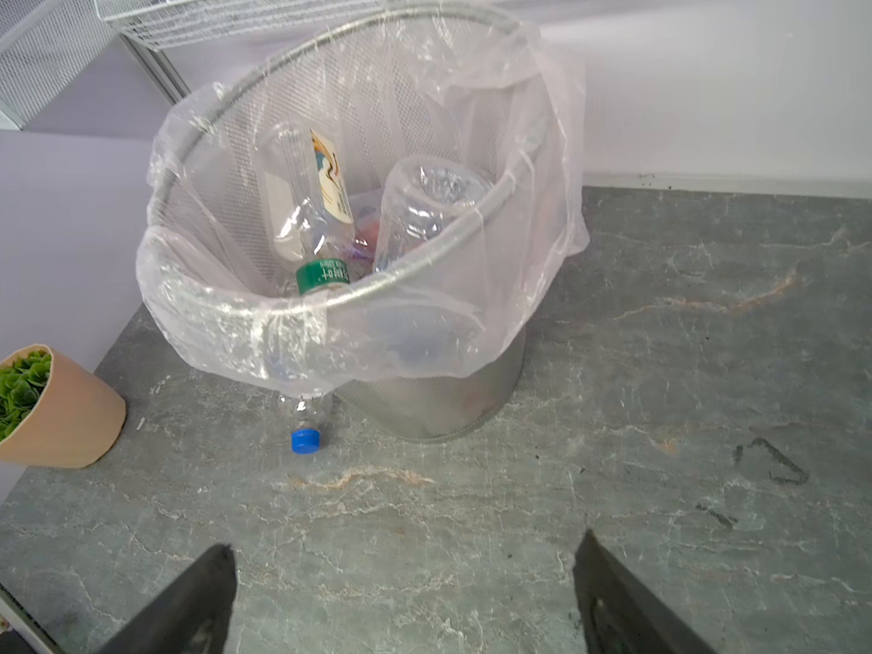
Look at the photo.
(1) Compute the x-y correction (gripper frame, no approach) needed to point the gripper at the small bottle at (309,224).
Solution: Go 6.7 centimetres left and 2.6 centimetres up.
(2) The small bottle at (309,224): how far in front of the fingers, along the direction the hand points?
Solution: Approx. 24.2 centimetres.
